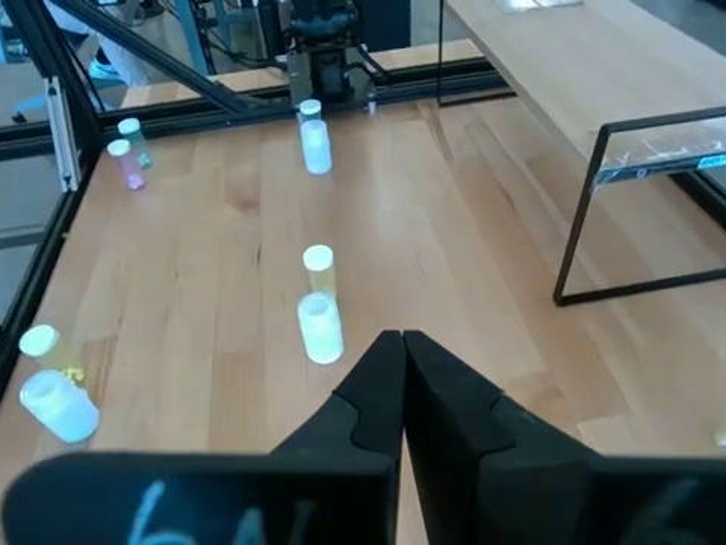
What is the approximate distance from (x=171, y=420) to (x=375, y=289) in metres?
0.218

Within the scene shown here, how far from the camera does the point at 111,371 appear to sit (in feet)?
1.428

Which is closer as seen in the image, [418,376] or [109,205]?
[418,376]

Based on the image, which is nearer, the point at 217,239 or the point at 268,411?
the point at 268,411

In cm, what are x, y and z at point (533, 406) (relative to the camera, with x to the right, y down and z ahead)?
(13.5, 10.6, 38.5)

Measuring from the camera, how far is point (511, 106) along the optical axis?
27.76 inches

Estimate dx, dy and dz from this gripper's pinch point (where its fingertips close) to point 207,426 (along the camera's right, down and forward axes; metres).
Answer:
(-0.136, 0.108, 0.283)

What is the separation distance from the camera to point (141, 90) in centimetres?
83.0

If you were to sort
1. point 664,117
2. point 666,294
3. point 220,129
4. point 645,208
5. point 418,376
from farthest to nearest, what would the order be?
1. point 220,129
2. point 645,208
3. point 666,294
4. point 664,117
5. point 418,376

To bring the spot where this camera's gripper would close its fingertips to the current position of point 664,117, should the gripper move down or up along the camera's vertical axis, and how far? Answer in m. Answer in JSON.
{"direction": "up", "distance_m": 0.124}

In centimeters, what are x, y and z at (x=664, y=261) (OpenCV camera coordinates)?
(30.0, -1.1, 48.0)

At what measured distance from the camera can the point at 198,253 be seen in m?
0.538

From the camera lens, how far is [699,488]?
33 millimetres

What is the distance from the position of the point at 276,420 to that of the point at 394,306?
0.152 metres

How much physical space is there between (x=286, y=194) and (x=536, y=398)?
373 millimetres

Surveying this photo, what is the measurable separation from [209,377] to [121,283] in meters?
0.173

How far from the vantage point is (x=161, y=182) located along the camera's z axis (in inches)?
25.21

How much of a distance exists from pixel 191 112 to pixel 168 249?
0.300 m

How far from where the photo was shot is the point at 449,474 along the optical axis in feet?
0.237

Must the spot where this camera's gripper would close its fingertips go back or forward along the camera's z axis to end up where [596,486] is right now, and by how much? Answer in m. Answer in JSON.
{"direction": "back", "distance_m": 0.074}

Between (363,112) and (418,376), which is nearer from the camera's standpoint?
(418,376)

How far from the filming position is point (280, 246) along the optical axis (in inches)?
21.13

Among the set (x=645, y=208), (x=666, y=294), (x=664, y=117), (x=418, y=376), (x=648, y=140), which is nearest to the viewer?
(x=418, y=376)

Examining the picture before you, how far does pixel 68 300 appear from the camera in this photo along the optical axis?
1.649 feet

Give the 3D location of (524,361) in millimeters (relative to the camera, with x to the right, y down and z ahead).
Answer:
(137, 75, 414)

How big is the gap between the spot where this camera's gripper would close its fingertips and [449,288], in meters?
0.374

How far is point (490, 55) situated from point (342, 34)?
9.40 inches
